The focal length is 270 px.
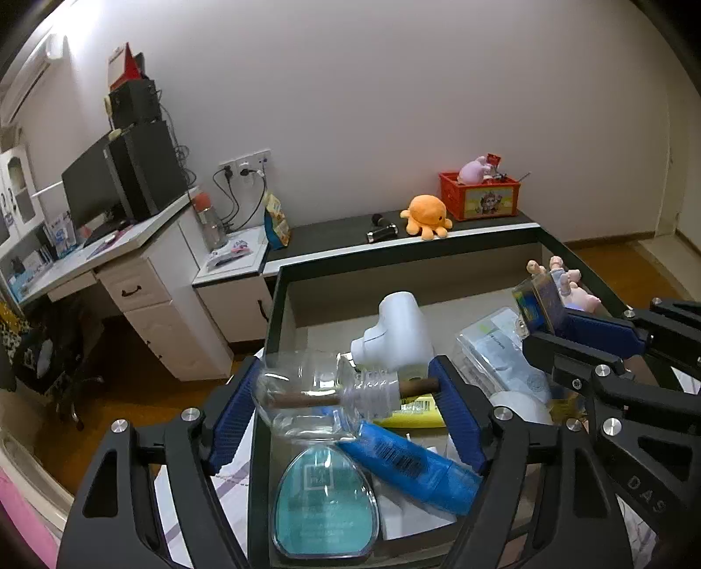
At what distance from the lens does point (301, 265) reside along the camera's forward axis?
0.770 feet

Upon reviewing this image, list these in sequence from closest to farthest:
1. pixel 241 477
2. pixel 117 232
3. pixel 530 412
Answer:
pixel 530 412 < pixel 241 477 < pixel 117 232

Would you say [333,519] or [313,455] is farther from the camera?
[313,455]

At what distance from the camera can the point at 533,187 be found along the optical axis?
44.29 inches

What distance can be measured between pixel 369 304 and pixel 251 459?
0.173 meters

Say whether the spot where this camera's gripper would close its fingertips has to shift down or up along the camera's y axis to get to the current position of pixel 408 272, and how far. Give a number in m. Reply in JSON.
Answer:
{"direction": "up", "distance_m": 0.049}

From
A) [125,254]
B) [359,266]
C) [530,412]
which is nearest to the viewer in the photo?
[530,412]

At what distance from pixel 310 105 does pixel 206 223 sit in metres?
0.660

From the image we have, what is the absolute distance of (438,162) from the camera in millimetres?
1068

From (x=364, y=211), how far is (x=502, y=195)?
62.7 cm

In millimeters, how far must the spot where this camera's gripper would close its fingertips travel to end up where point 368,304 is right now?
122

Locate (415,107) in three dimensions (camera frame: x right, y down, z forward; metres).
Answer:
(0.299, -0.759, 0.918)

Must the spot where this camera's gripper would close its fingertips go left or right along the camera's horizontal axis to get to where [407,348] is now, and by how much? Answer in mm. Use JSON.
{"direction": "right", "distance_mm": 37}

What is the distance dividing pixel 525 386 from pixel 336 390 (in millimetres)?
121

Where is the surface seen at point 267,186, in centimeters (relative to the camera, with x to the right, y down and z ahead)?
(-33.7, -44.6, 109.1)

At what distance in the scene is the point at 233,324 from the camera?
1.065 m

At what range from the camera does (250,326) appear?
1074 mm

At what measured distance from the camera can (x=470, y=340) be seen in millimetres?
165

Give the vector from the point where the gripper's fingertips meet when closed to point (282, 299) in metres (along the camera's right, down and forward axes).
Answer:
(-0.051, -0.025, 0.089)

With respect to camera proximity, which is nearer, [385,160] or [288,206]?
[385,160]

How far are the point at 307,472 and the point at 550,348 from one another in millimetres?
131

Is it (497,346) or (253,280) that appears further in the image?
(253,280)

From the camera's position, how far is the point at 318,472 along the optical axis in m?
0.115

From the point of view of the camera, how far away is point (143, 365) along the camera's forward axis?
3.906 ft

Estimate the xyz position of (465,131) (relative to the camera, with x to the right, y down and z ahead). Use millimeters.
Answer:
(549, -705, 977)

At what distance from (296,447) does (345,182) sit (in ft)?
3.684

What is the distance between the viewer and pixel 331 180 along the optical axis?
110.6cm
